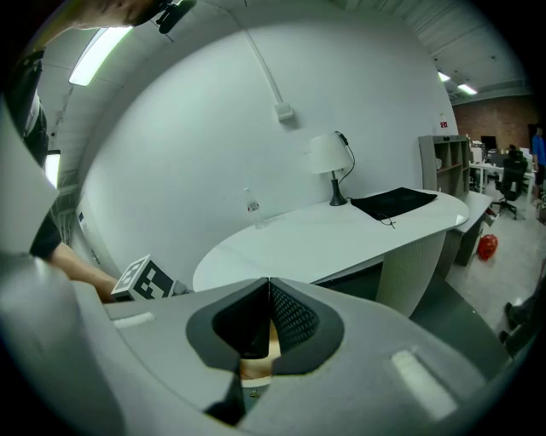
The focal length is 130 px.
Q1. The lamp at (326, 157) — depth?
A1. 518 mm.

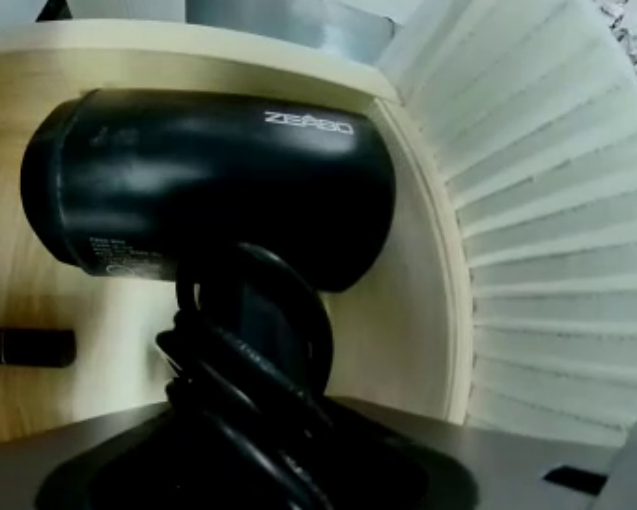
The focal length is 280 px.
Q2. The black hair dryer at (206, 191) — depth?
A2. 77 mm.

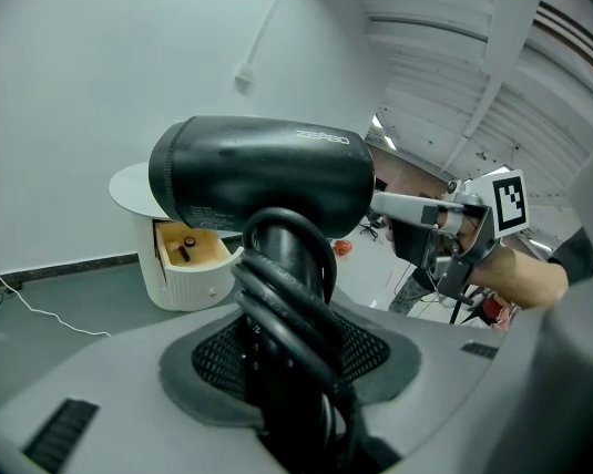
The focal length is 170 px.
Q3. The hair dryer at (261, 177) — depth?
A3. 92 mm.

